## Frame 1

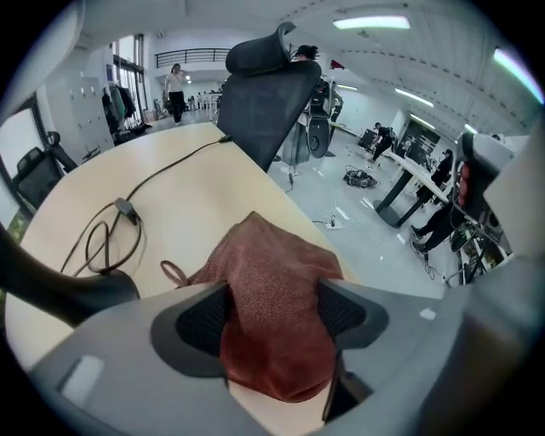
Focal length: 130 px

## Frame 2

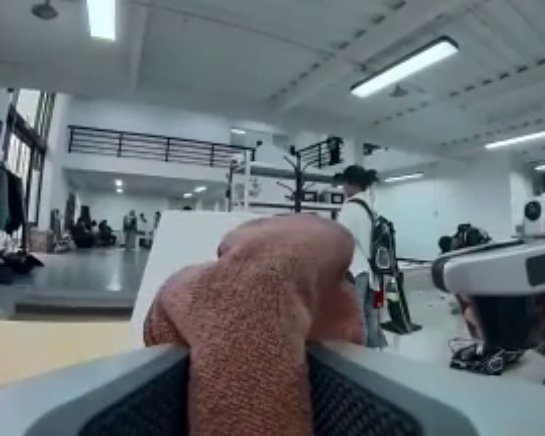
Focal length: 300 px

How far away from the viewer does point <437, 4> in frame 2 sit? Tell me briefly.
Roughly 1.75 m.
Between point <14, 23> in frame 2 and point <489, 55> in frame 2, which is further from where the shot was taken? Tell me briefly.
It's point <489, 55> in frame 2.
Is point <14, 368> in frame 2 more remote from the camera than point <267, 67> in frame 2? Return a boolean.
False
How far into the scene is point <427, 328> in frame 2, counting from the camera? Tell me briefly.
About 3.15 m from the camera.
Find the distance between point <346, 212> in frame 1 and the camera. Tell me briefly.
The camera is 1.35 m from point <346, 212> in frame 1.
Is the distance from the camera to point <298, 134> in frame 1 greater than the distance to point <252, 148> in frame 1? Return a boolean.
True
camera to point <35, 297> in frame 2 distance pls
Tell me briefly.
I'd say 2.54 m.
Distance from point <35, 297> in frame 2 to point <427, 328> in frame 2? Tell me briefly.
Estimated: 4.14 m.
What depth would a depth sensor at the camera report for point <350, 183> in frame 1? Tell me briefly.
1.81 m from the camera.
